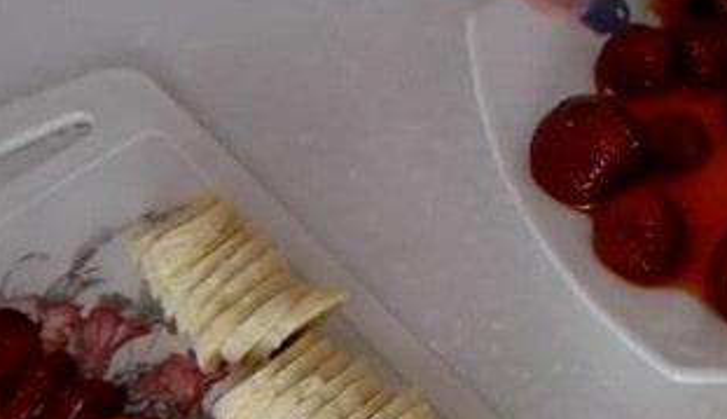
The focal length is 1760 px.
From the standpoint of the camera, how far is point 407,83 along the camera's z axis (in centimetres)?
97

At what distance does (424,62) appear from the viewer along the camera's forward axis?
0.97 m

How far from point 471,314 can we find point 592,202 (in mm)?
82

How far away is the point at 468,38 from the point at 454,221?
0.10m

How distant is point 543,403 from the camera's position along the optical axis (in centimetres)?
83

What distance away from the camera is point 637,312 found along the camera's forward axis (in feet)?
2.68

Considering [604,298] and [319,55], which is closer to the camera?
[604,298]

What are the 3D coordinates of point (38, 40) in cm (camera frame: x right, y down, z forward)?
(-18, -10, 102)

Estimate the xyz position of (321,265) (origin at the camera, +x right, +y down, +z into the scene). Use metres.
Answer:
(-0.02, 0.03, 0.89)

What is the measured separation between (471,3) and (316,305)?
9.2 inches

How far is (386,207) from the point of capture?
0.92 m

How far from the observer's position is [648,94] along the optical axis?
2.99 ft

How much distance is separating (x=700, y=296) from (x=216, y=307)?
23 centimetres

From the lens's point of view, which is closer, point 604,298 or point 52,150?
point 604,298

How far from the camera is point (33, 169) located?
0.95 meters

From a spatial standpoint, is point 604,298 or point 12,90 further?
point 12,90

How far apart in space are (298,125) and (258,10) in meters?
0.09

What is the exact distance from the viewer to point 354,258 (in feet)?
2.95

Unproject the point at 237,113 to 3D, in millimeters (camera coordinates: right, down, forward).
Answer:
(-68, -52, 969)

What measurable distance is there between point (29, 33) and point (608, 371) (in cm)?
40

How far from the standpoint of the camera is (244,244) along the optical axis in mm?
870
